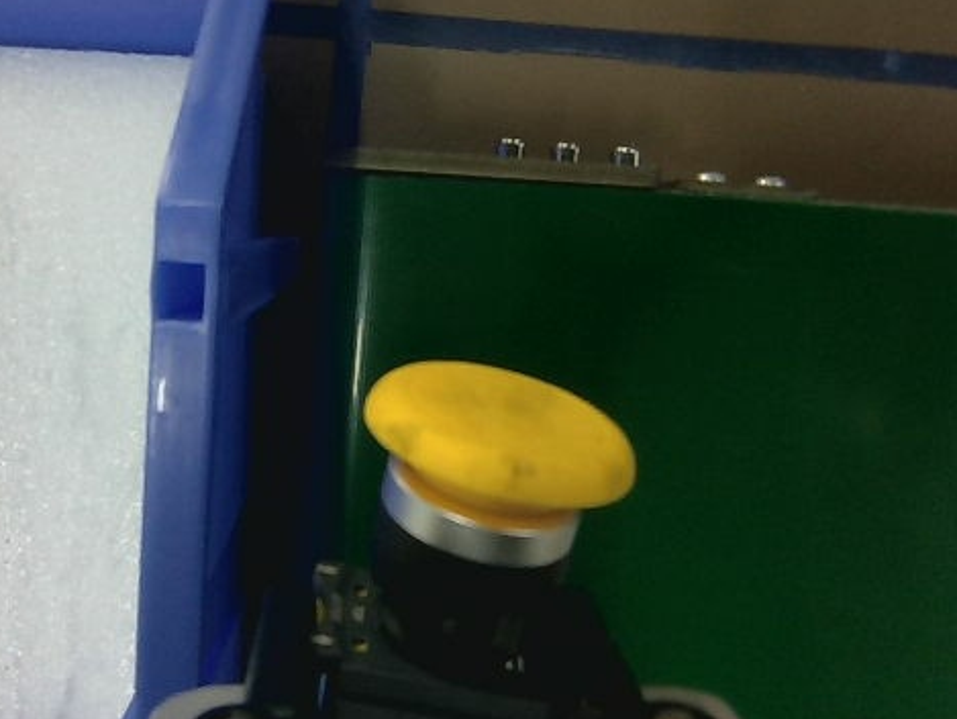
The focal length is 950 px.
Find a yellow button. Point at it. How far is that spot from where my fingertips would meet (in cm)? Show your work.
Where the fingertips would meet: pixel (424, 645), depth ≈ 16.0 cm
Yellow button: pixel (500, 444), depth ≈ 13.4 cm
Ahead = object depth - fingertip depth = 13.4 - 16.0 = -2.6 cm
Right of the fingertips ≈ 0.9 cm
Down from the fingertips ≈ -3.8 cm
Straight-line distance = √(ahead² + right² + down²) = √((-2.6)² + 0.9² + (-3.8)²) = 4.7 cm
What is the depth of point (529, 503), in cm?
13.0
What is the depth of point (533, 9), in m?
0.29
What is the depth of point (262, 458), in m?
0.29
